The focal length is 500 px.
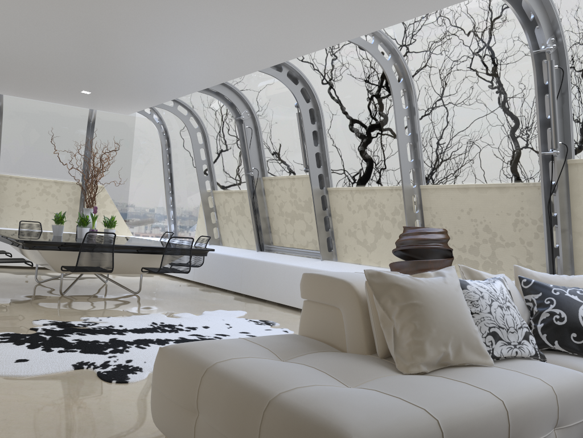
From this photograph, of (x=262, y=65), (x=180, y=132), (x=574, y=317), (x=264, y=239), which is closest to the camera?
(x=574, y=317)

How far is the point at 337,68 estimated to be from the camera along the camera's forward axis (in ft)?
20.2

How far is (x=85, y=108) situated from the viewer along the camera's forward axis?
8575 mm

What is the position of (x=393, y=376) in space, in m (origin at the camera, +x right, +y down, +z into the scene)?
(0.46, 0.70, 2.27)

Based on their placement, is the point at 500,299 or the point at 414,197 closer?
the point at 500,299

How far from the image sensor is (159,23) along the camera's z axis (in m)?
4.65

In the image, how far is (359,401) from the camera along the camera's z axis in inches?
71.7

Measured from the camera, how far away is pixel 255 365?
2193mm

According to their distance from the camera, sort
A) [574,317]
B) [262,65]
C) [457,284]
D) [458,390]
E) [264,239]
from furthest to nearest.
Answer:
[264,239], [262,65], [574,317], [457,284], [458,390]

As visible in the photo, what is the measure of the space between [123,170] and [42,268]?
245 cm

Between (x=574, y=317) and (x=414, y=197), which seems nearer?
(x=574, y=317)

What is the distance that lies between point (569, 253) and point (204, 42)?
13.2ft

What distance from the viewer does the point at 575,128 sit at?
4.46 m

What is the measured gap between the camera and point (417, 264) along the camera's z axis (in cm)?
465

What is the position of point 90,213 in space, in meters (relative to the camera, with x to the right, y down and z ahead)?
(-2.98, -0.08, 7.50)

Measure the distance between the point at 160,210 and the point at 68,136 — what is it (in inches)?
91.0

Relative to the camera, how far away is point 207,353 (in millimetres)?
2364

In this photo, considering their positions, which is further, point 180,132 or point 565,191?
point 180,132

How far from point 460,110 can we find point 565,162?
1.24 meters

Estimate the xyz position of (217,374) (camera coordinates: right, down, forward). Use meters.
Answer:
(-0.31, 0.66, 2.14)

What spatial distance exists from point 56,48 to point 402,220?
4405 millimetres

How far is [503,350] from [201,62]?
443 centimetres

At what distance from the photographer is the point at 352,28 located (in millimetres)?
4437
